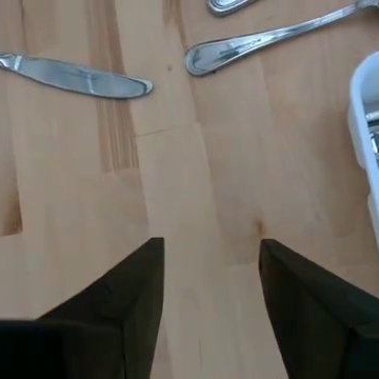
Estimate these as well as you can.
Input: For alignment with the knife seen at (x=28, y=64), how should the TCP move across and up or down in its own frame?
Output: Lining up the fingers on the knife seen at (x=28, y=64) means moving them 12.5 centimetres left and 5.5 centimetres up.
Input: From where this photo was taken, how far away is the knife seen at (x=28, y=64)?
Output: Along the camera's viewing axis, the knife seen at (x=28, y=64) is 25.2 centimetres out.
